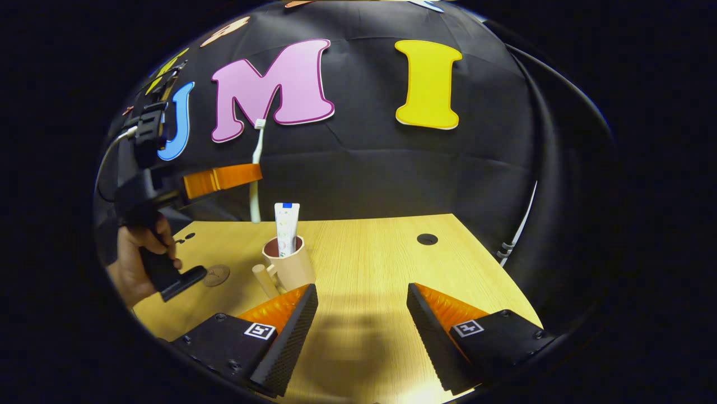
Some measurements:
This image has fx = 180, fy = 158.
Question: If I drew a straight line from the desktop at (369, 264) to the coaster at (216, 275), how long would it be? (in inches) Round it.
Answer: 15

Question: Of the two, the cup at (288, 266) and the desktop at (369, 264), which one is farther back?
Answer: desktop

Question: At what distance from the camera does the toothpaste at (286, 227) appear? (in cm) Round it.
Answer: 29

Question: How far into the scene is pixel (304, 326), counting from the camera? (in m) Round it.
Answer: 0.09

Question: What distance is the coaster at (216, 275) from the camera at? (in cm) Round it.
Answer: 31

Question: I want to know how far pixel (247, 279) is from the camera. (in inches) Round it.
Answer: 12

